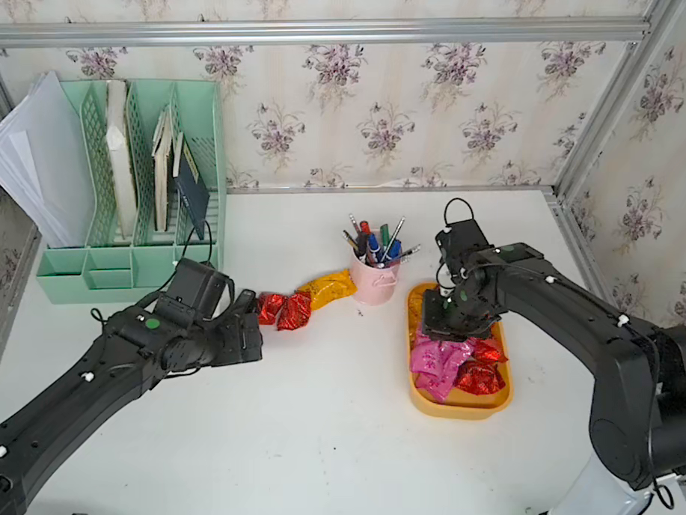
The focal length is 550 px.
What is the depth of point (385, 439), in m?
0.880
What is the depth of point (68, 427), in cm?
58.1
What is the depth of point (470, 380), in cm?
90.0
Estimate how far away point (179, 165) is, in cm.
102.0
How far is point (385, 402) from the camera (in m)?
0.919
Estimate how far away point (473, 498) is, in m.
0.841
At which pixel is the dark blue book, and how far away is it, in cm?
(190, 182), 112.7 cm
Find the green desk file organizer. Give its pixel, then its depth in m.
(153, 157), 0.999 m
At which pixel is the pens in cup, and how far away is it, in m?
(383, 250), 1.014 m
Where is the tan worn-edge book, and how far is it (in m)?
(161, 151), 1.001 m
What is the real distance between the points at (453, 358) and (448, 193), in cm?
47.7
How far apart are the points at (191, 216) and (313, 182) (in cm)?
32.4
